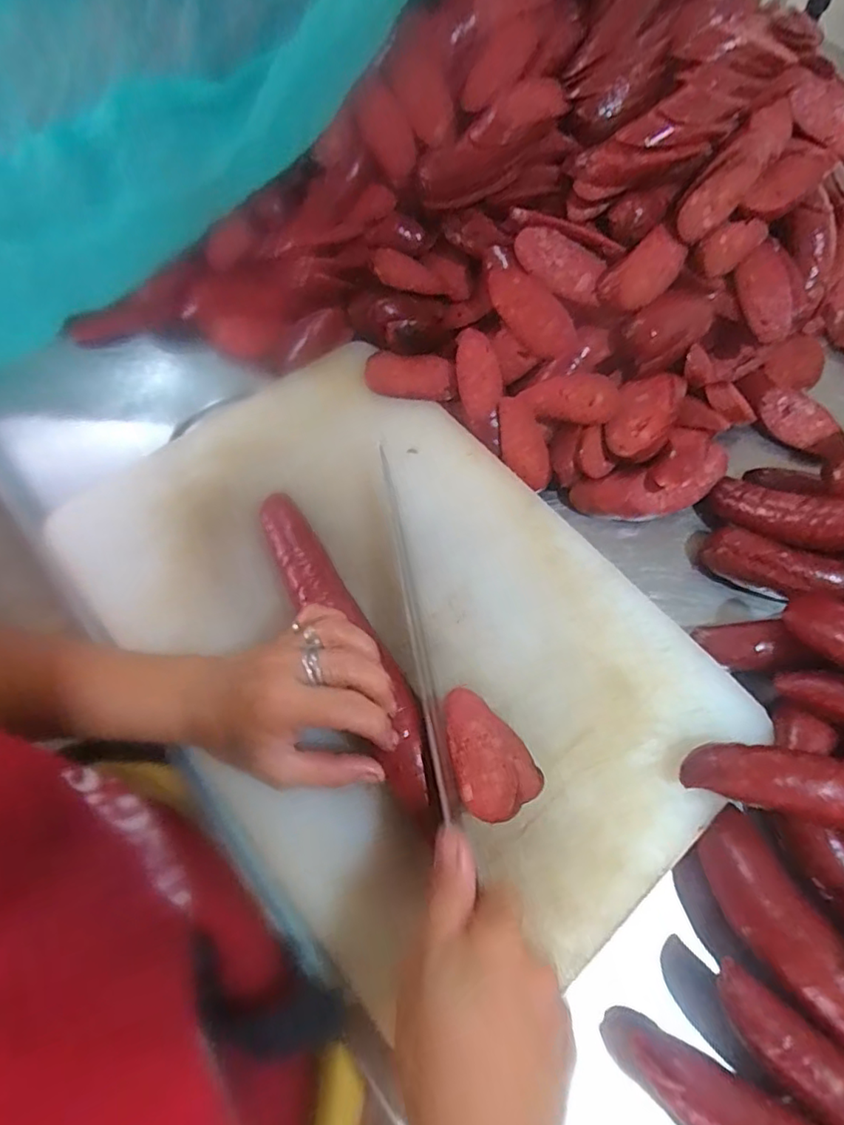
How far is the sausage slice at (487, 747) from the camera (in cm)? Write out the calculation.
Edge pixels: (445, 694), (518, 812)
Physical size ≈ 8.3 cm
Size in pixels = √((518 - 445)² + (812 - 694)²) = 139 px
Focal length ≈ 590 px
Depth = focal length × physical size / size in pixels = 590 × 8.3 / 139 = 35.2 cm
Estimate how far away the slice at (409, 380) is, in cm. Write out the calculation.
Edge pixels: (364, 372), (455, 381)
Physical size ≈ 7.4 cm
Size in pixels = √((455 - 364)² + (381 - 372)²) = 91 px
Depth = focal length × physical size / size in pixels = 590 × 7.4 / 91 = 48.0 cm
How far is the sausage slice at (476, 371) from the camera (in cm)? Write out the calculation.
Edge pixels: (472, 328), (484, 423)
Physical size ≈ 7.5 cm
Size in pixels = √((484 - 472)² + (423 - 328)²) = 96 px
Depth = focal length × physical size / size in pixels = 590 × 7.5 / 96 = 46.1 cm
